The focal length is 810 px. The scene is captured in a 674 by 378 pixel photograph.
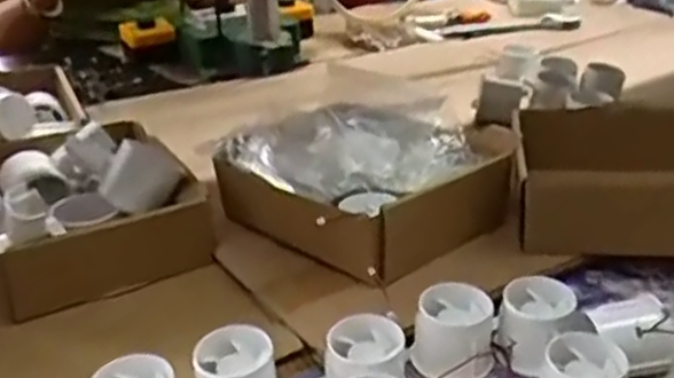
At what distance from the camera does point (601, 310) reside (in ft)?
1.789

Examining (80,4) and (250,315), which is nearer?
(250,315)

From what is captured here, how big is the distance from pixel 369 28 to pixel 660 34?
48.3 centimetres

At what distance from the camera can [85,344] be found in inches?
25.65

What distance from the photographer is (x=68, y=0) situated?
1349mm

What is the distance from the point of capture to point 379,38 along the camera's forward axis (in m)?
1.318

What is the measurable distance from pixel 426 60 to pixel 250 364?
0.785 m

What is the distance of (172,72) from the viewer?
1203 mm

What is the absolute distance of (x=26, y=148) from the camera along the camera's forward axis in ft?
2.627

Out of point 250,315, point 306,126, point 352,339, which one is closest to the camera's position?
point 352,339

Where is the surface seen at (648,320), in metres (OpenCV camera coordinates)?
(0.205, 0.086, 0.527)

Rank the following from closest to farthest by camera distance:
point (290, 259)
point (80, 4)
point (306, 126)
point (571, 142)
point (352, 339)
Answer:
point (352, 339) < point (290, 259) < point (306, 126) < point (571, 142) < point (80, 4)

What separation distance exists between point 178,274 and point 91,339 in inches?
3.68

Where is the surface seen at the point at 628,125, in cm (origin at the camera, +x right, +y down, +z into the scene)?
(30.6, -6.7, 83.9)

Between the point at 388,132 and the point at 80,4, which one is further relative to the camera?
the point at 80,4

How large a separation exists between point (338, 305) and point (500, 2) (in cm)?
102.1

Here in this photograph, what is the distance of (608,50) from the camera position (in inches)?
51.75

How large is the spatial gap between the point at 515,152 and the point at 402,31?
0.657 metres

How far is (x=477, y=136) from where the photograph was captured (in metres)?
0.749

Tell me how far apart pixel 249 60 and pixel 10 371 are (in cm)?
60.8

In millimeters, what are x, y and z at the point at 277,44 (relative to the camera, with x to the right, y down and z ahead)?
(-81, -200, 1124)

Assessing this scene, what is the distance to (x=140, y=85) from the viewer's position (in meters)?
1.163

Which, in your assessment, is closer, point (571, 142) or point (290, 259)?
point (290, 259)
